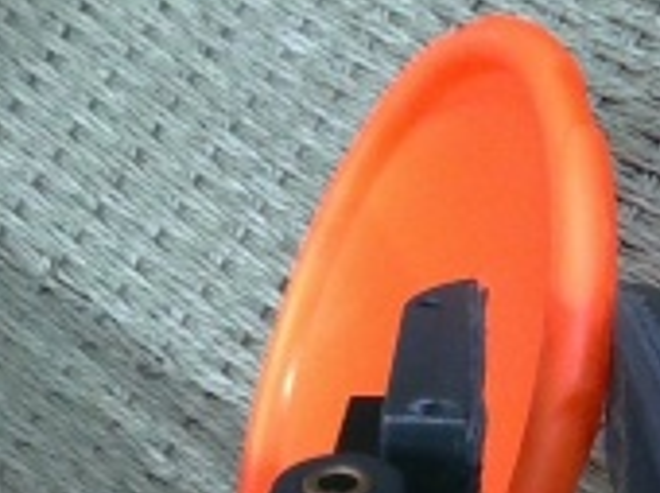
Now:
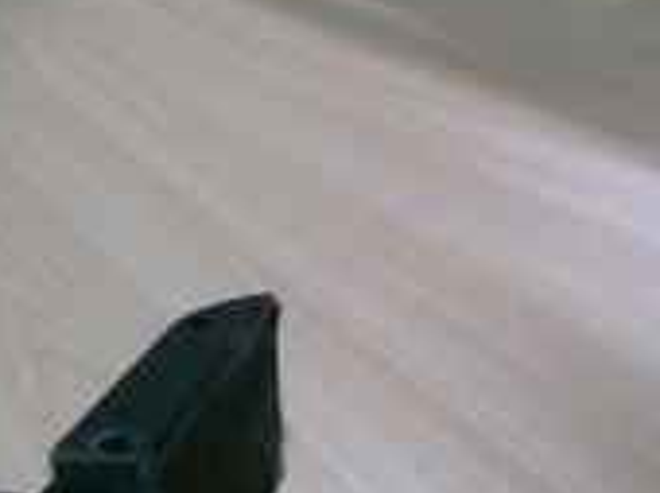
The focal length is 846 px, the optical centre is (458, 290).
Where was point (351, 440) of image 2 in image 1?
out of view
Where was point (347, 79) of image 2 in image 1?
out of view
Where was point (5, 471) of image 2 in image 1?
out of view
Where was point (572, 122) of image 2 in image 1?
out of view
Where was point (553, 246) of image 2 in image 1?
out of view
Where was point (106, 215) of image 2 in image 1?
out of view
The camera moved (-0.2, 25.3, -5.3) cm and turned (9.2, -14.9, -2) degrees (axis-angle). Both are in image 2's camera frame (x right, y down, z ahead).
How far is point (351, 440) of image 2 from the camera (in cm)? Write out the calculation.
Same point in image 1: out of view, so can't triangulate
Depth by eye ≈ 19.6 cm
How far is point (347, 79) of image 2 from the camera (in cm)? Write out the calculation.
Same point in image 1: out of view, so can't triangulate
Depth by eye ≈ 25.4 cm
